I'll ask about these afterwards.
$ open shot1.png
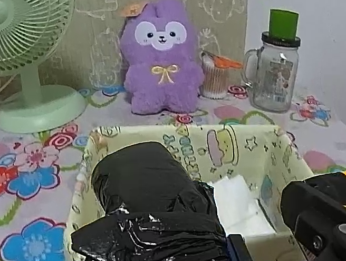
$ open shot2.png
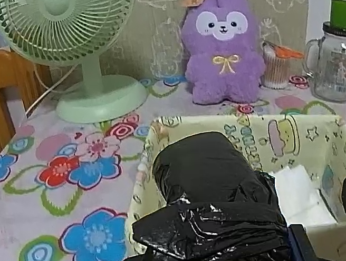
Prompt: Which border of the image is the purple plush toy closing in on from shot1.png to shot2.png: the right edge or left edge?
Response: right edge

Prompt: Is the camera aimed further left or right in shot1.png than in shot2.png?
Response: right

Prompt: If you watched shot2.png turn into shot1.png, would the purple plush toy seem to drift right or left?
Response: left

